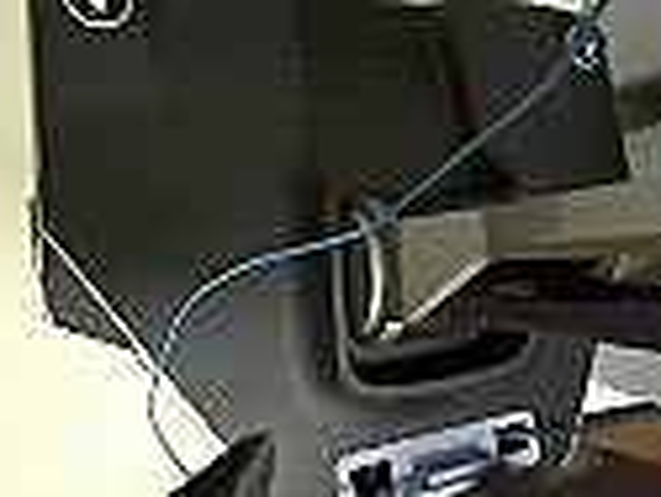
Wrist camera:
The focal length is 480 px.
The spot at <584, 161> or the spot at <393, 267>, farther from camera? Farther: the spot at <584, 161>
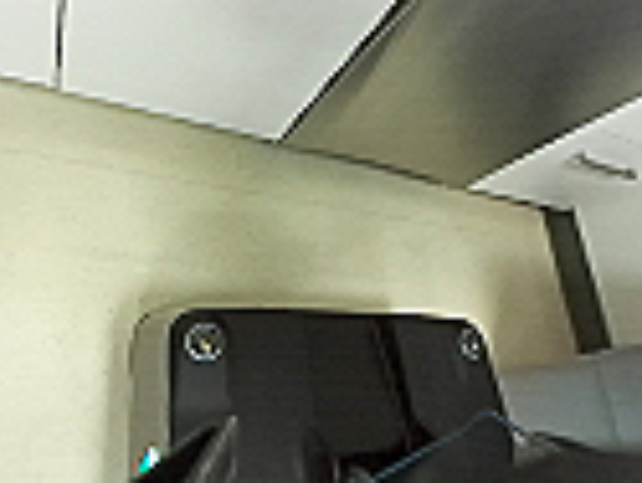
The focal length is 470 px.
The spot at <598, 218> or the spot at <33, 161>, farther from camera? Farther: the spot at <598, 218>
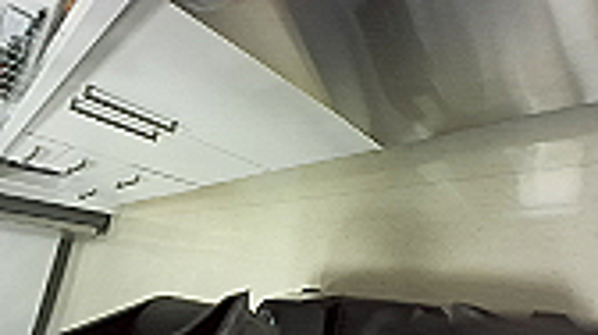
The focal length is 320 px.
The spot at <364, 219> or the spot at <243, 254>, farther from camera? Farther: the spot at <243, 254>
